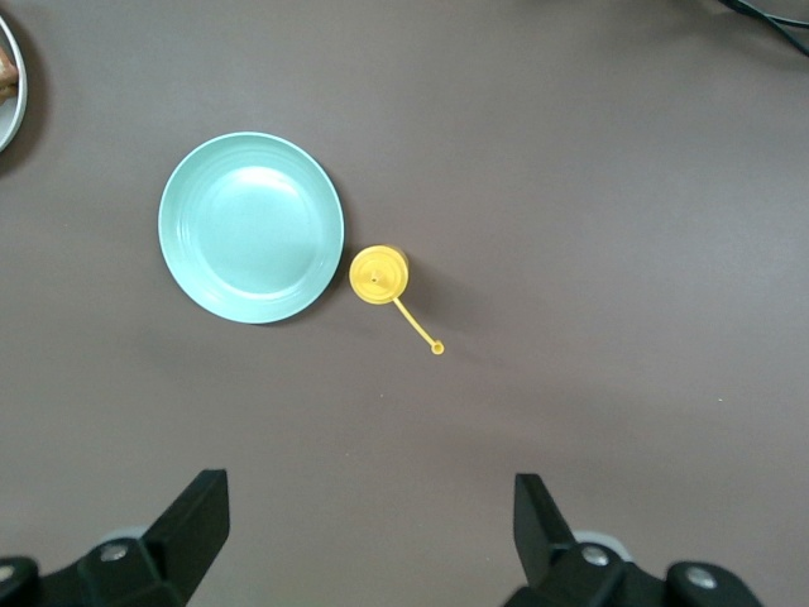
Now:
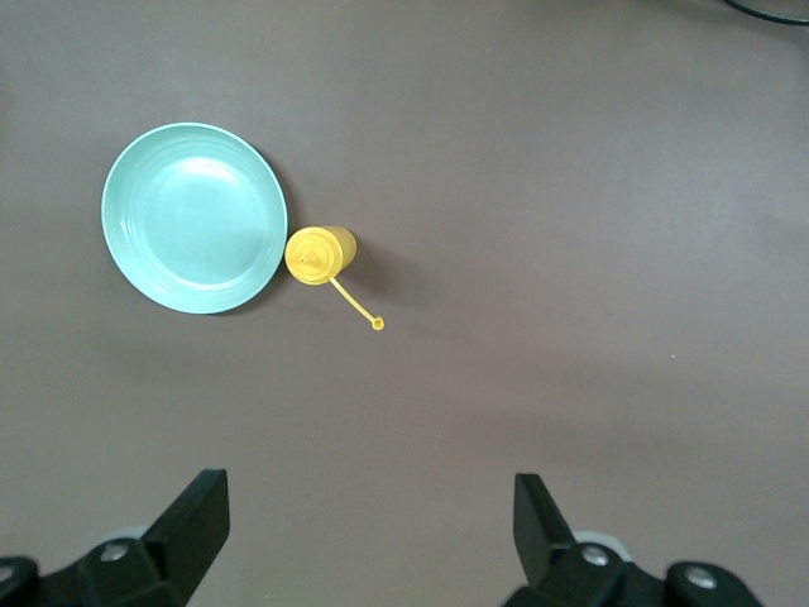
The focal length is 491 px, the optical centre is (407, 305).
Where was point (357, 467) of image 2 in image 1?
[390, 489]
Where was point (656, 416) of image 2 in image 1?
[700, 460]
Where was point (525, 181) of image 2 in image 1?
[583, 213]
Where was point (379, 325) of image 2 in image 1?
[439, 349]
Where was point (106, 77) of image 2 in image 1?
[175, 83]
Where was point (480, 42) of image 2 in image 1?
[549, 73]
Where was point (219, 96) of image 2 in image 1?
[284, 108]
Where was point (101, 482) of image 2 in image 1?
[129, 485]
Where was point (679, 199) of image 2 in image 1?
[738, 241]
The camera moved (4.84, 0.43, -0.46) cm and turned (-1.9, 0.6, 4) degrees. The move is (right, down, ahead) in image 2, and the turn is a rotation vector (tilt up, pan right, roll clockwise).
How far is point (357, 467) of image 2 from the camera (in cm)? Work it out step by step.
Same point in image 1: (390, 489)
Lens distortion: small
With the camera's turn undone = (390, 489) rotated by (1.9, -0.6, -4) degrees = (397, 472)
Shift in x = 397 - 357 = 40 px
Pixels from centre = 397 - 407 = -10 px
Depth = (focal length * move right - pixels from centre * move ahead) / shift = (491 * 4.84 - (-10) * (-0.46)) / 40 = (2376.44 - 4.6) / 40 = 2371.84 / 40 = 59.3 cm
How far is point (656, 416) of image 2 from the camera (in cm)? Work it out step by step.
Same point in image 1: (700, 460)
Lens distortion: small
With the camera's turn undone = (700, 460) rotated by (1.9, -0.6, -4) degrees = (700, 421)
Shift in x = 700 - 656 = 44 px
Pixels from centre = 700 - 407 = 293 px
Depth = (focal length * move right - pixels from centre * move ahead) / shift = (491 * 4.84 - 293 * (-0.46)) / 44 = (2376.44 - (-134.78)) / 44 = 2511.22 / 44 = 57.1 cm
